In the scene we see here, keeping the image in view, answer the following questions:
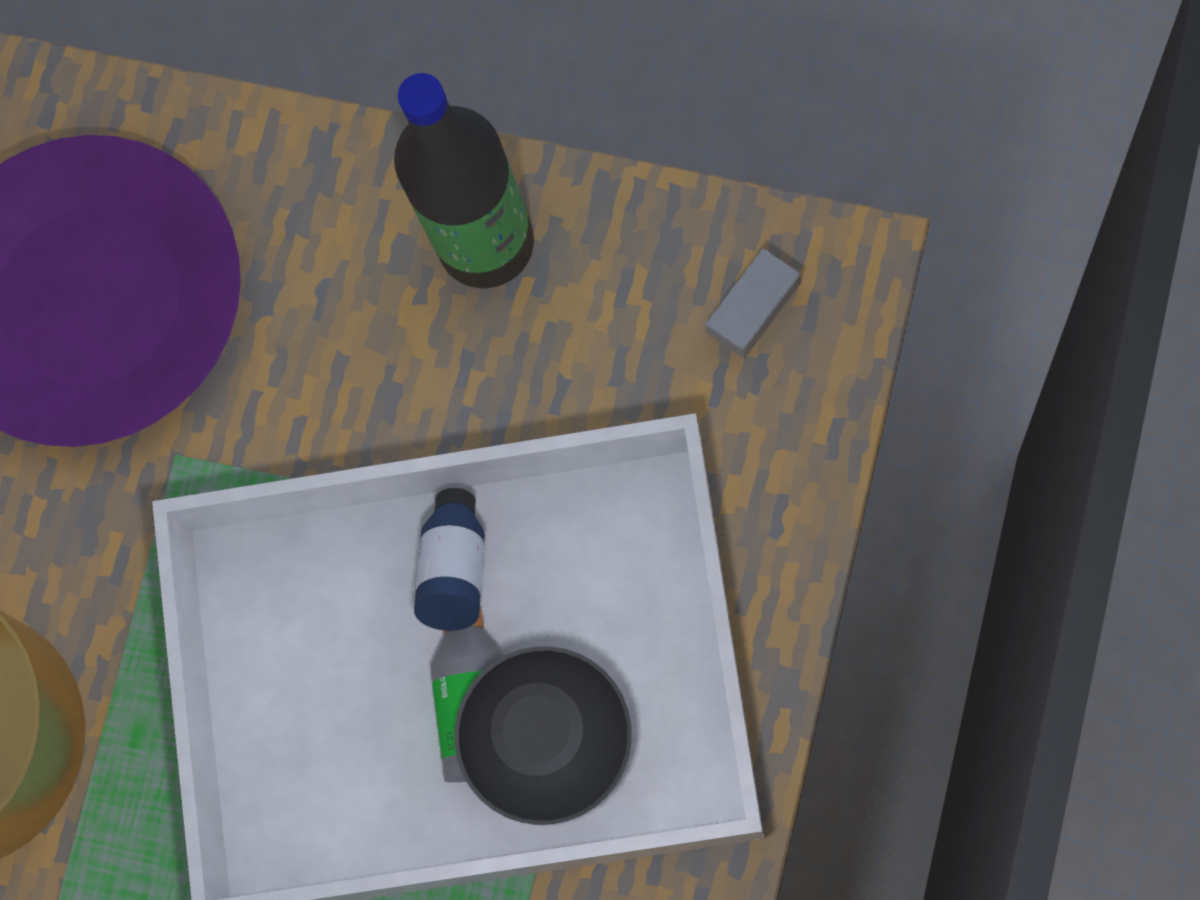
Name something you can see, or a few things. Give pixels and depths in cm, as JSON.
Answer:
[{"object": "bottle", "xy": [461, 187], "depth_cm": 159.6}]

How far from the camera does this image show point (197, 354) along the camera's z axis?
1.78 metres

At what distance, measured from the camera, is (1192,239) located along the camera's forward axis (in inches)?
98.37

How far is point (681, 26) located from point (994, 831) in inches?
55.65

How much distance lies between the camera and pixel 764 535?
1.73 m

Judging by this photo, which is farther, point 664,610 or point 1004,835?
point 664,610

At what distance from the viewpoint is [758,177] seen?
256.0cm

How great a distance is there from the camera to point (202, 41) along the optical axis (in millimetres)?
2659

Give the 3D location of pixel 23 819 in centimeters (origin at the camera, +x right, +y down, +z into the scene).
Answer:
(-41.3, 26.5, 166.8)

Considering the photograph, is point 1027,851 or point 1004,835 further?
point 1004,835

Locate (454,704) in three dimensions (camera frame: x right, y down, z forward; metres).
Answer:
(-0.104, 0.181, 1.659)

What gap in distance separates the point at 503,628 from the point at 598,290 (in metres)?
0.27

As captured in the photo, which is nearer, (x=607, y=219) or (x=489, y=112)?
(x=607, y=219)

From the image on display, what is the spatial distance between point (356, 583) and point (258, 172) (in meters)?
0.34

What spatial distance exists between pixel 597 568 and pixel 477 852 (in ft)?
0.74

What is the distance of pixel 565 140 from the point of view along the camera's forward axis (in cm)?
259.0

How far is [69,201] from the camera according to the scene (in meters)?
1.83

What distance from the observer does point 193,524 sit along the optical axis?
1741mm
